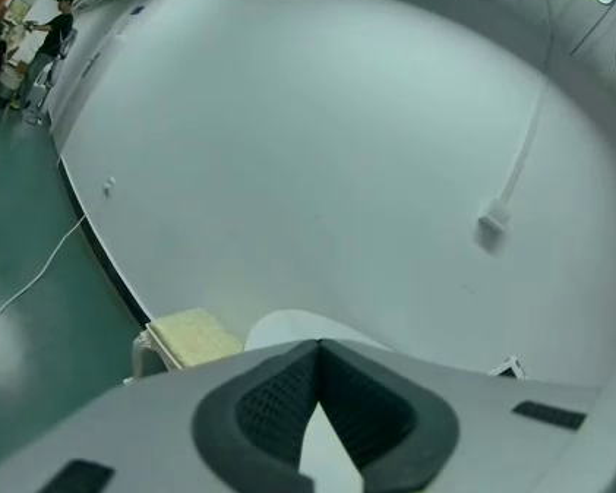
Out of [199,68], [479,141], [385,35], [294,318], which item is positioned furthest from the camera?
[199,68]

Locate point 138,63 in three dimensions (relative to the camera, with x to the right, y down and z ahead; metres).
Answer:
(-1.293, -1.347, 1.107)

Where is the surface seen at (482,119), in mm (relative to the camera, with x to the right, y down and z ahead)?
(670, -485, 633)

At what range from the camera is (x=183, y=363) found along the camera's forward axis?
57.7 centimetres

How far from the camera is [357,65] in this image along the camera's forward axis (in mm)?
747

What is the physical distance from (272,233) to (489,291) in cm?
80.4

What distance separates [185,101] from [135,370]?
1.254 m

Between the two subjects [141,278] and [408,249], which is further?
[141,278]

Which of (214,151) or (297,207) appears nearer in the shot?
(297,207)

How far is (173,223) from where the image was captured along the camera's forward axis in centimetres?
92.3

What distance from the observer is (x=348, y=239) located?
744 mm

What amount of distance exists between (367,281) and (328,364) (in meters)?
0.658

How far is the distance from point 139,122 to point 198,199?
77.4 cm

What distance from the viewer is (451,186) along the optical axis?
666mm

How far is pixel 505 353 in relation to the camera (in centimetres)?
59.8

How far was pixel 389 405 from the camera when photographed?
0.207ft

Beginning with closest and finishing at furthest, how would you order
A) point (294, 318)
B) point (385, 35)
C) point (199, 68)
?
point (294, 318) < point (385, 35) < point (199, 68)

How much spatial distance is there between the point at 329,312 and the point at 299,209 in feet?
1.244

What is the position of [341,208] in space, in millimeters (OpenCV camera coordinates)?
(117, -132, 752)

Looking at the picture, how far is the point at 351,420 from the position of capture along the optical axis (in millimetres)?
81

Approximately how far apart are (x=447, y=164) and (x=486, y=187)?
0.554 ft

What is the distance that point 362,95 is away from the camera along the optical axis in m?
0.741

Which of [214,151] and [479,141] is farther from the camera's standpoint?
[214,151]
